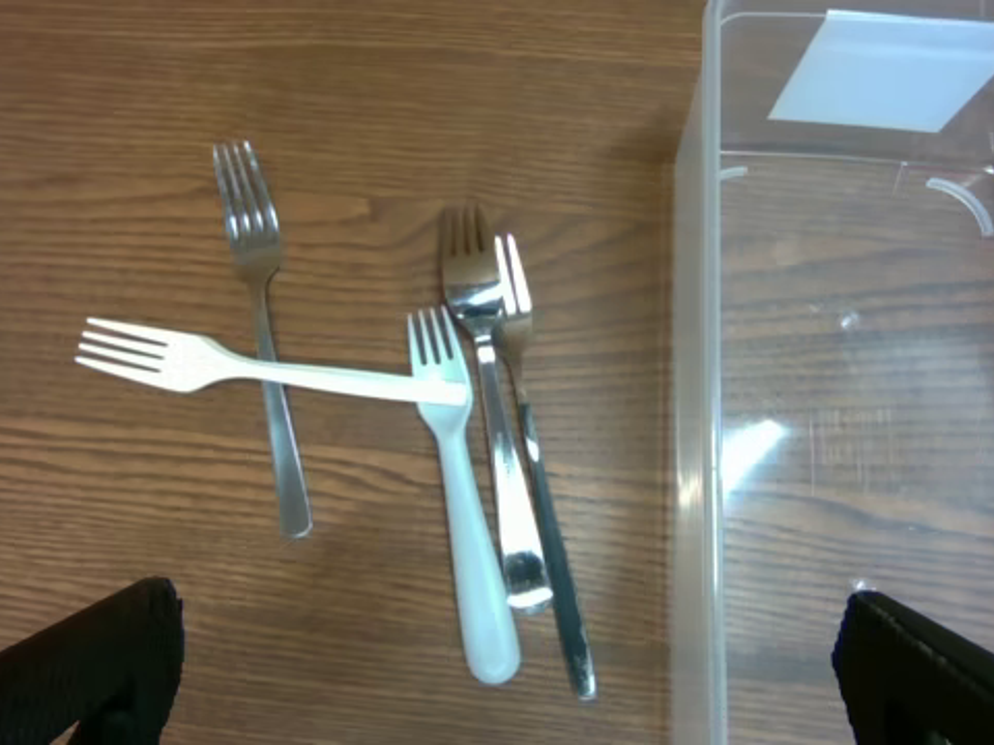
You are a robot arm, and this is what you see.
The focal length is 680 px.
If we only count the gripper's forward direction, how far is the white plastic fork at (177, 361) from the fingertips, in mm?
206 millimeters
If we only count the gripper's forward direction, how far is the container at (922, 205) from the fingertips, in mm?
262 millimeters
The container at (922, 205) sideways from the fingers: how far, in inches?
7.9 inches right
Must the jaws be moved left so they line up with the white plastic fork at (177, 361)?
yes
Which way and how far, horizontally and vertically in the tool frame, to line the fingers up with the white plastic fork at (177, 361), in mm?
153 millimeters left, 56 millimeters down
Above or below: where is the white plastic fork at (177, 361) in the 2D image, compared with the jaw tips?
above
